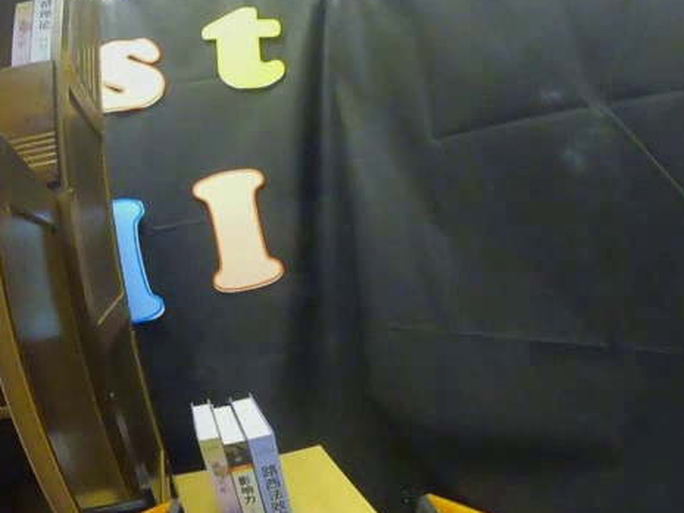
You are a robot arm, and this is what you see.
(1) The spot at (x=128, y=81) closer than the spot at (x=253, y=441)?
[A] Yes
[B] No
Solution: B
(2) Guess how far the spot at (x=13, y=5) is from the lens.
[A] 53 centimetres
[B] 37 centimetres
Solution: A
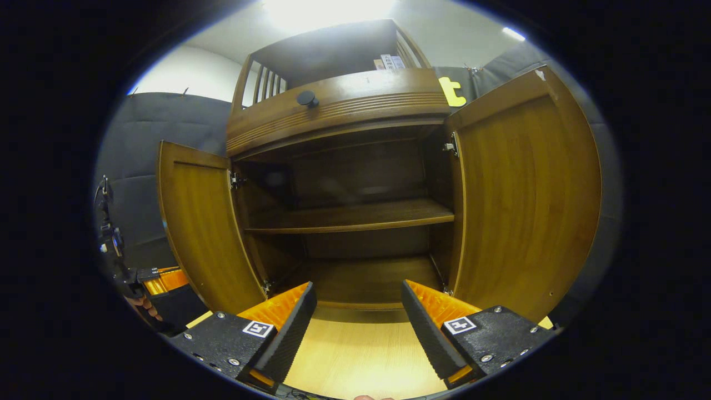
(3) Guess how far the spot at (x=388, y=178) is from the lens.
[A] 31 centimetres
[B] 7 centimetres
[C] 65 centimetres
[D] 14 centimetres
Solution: C
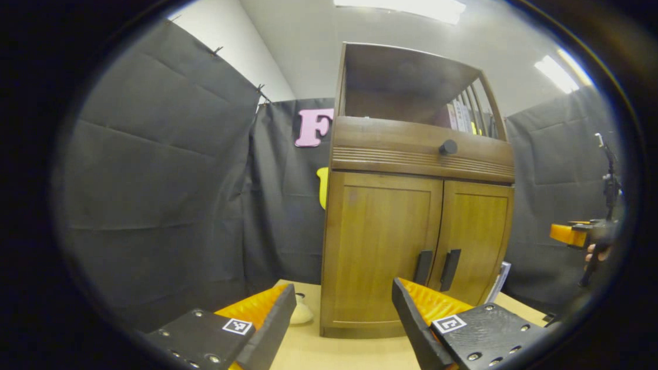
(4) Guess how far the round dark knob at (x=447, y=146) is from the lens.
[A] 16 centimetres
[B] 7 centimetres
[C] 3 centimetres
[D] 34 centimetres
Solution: D
